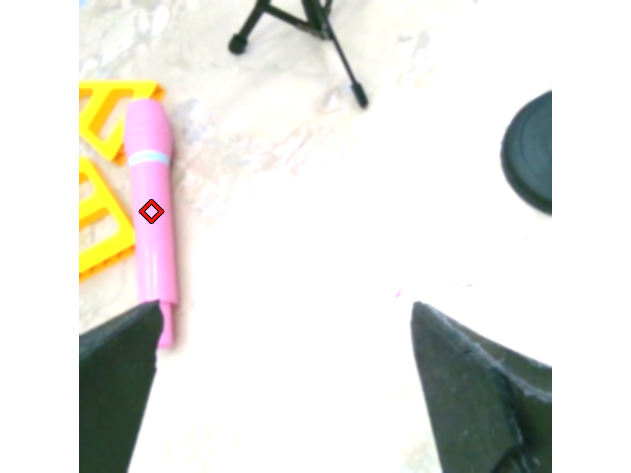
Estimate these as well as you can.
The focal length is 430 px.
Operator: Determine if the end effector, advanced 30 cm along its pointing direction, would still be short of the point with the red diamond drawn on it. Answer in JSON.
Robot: {"answer": false}
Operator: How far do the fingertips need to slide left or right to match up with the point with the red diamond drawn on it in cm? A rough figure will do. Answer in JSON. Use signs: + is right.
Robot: {"right_cm": -13}
